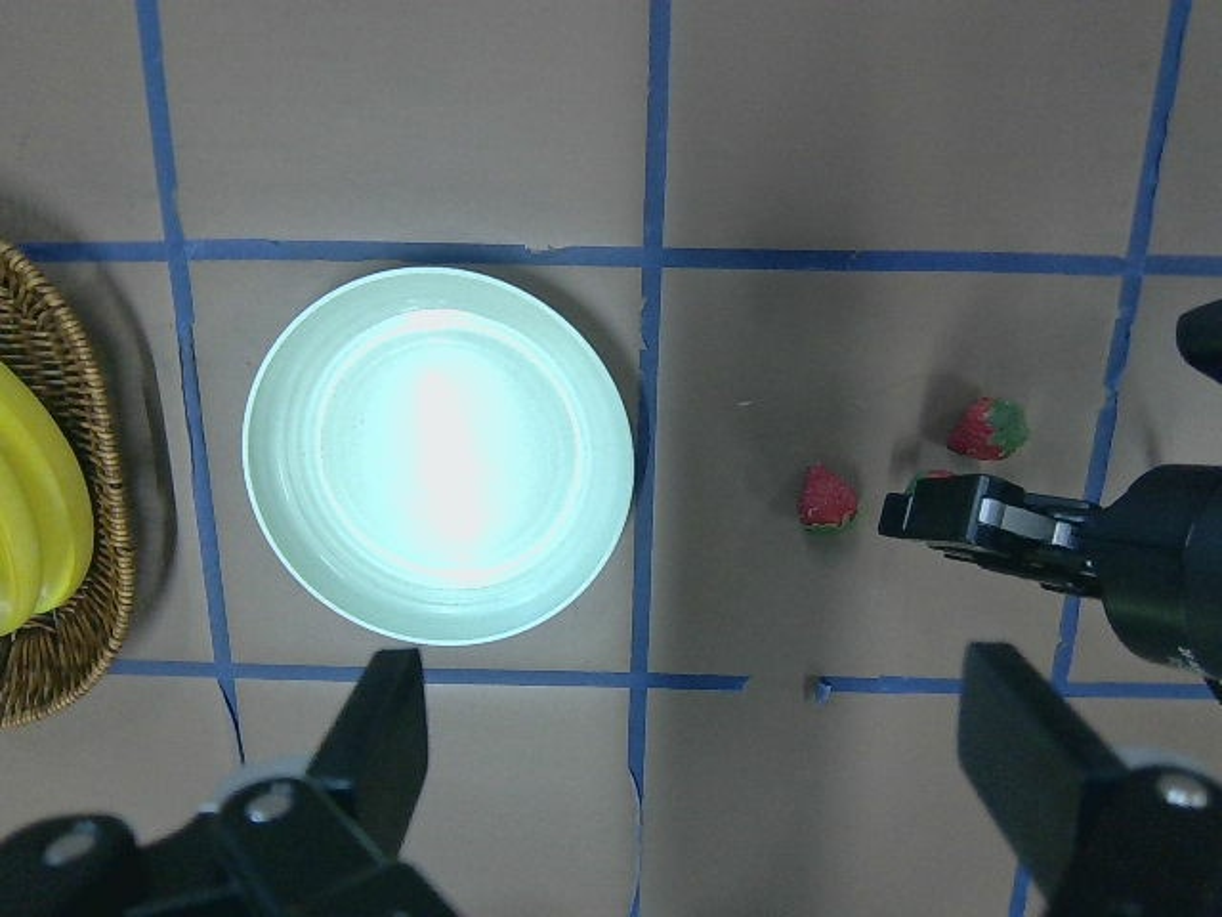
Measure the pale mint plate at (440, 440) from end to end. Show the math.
Actual size ≈ 19.6 cm
Edge pixels: (298, 316), (576, 594)
Size in pixels = sqrt((576 - 298)^2 + (594 - 316)^2) = 393 px
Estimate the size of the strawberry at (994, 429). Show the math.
Actual size ≈ 3.2 cm
Edge pixels: (959, 423), (1026, 436)
Size in pixels = sqrt((1026 - 959)^2 + (436 - 423)^2) = 68 px
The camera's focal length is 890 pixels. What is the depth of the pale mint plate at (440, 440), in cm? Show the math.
Depth = focal length * actual size / size in pixels = 890 * 19.6 / 393 = 44.4 cm
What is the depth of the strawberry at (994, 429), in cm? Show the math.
Depth = focal length * actual size / size in pixels = 890 * 3.2 / 68 = 41.9 cm
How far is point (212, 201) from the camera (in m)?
0.438
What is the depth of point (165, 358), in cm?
46.0
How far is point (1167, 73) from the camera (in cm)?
41.6
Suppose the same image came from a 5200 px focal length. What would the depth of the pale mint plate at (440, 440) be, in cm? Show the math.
Depth = focal length * actual size / size in pixels = 5200 * 19.6 / 393 = 259.3 cm
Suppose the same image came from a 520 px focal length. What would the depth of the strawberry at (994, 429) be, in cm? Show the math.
Depth = focal length * actual size / size in pixels = 520 * 3.2 / 68 = 24.5 cm
